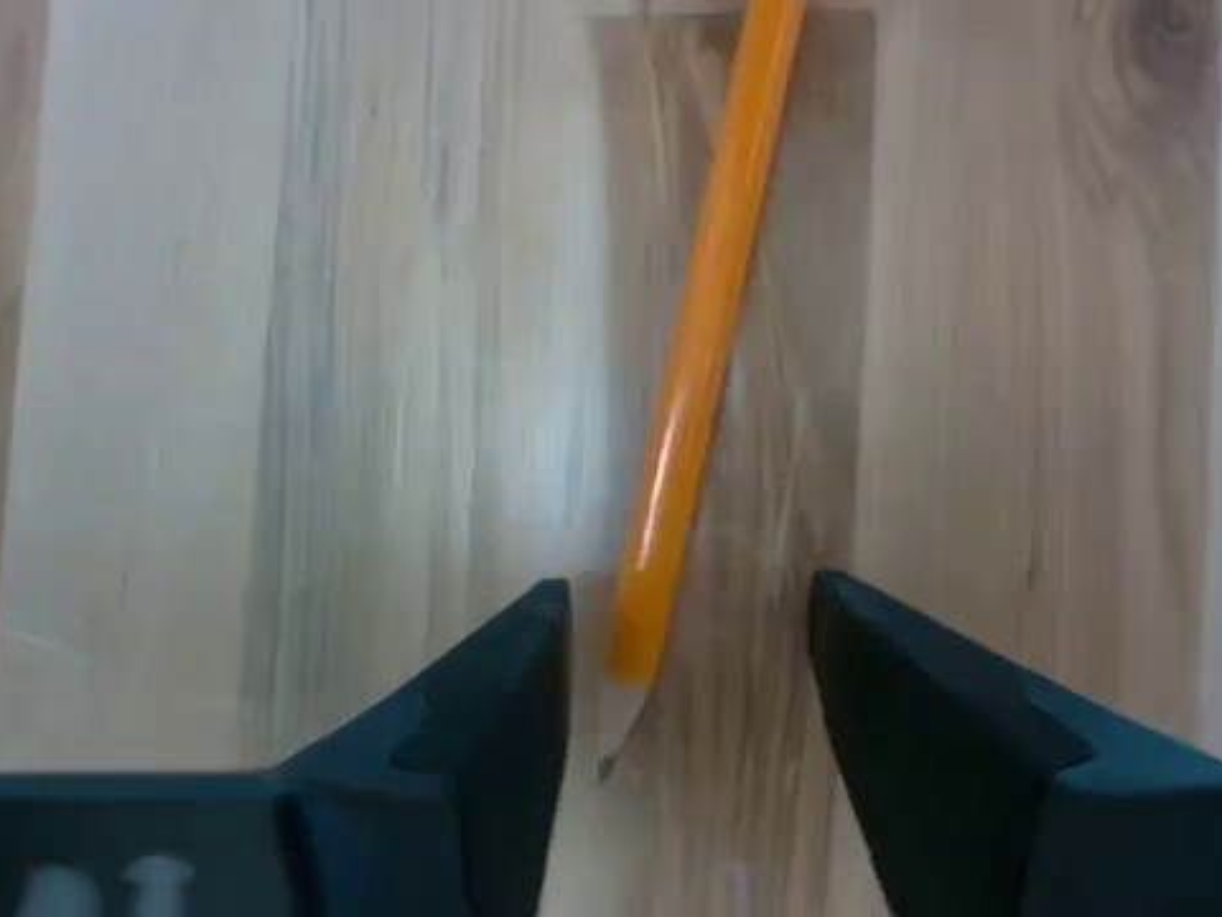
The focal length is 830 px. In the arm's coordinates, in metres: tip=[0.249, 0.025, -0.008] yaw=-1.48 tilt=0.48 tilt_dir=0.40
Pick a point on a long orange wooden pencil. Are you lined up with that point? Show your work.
Long orange wooden pencil: at (696, 383)
Going straight down, the gripper lands at: (689, 610)
Offset right in the picture: about 0.001 m
Offset up in the picture: about 0.031 m
Picture right, in the arm's axes = (cos(yaw), sin(yaw)) = (cos(-1.48), sin(-1.48)) = (0.091, -0.996)
Picture up, in the arm's axes = (-sin(yaw), cos(yaw)) = (0.996, 0.091)
Move = offset right * picture right + offset up * picture up = 0.001 * (0.091, -0.996) + 0.031 * (0.996, 0.091) = (0.031, 0.002) m
New position = tip + move = (0.249, 0.025) + (0.031, 0.002) = (0.280, 0.027) m
Length of the move = sqrt(0.031^2 + 0.002^2) = 0.031 m
Lined up (within 0.02 m)? 0.031 >= 0.02, so no
